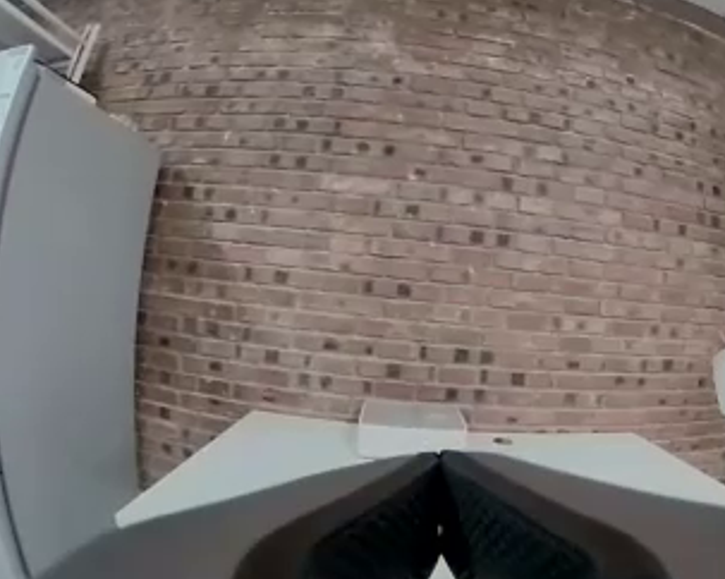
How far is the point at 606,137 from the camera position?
3.205 ft

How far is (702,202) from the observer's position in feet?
3.03

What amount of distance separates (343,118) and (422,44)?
38.1 cm

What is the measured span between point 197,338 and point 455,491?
1.16 m

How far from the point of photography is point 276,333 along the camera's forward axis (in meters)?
1.09

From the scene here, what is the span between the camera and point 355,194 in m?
1.07

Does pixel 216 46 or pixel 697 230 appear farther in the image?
pixel 216 46

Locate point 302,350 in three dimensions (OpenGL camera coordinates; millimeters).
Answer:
(-179, -180, -1079)

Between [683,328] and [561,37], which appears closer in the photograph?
[683,328]

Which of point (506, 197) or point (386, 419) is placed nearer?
point (386, 419)

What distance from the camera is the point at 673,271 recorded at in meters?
0.94

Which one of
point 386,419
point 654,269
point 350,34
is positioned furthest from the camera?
point 350,34

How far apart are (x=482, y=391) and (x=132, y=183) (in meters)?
1.19

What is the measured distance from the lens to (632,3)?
968 mm

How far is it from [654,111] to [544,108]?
46.3cm

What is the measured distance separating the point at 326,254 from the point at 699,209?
1325 mm

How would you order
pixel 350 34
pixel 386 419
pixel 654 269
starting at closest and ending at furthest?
1. pixel 386 419
2. pixel 654 269
3. pixel 350 34

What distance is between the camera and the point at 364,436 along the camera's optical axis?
82.6 cm

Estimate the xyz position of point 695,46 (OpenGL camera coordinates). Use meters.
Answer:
(1.347, 1.055, -0.929)

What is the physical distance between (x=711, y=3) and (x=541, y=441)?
210.8 centimetres

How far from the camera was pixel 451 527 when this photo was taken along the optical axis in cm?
9.9

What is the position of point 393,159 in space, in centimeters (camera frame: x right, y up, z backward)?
(8.6, 39.7, -105.8)

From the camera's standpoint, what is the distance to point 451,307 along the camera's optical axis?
3.378 feet
